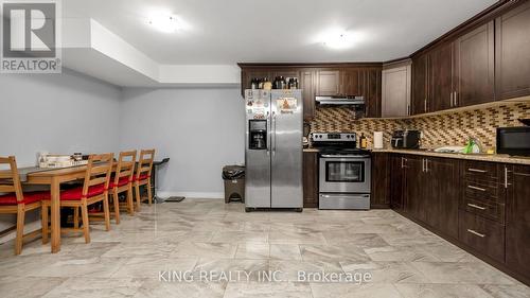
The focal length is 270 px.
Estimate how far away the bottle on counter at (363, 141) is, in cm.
465.6
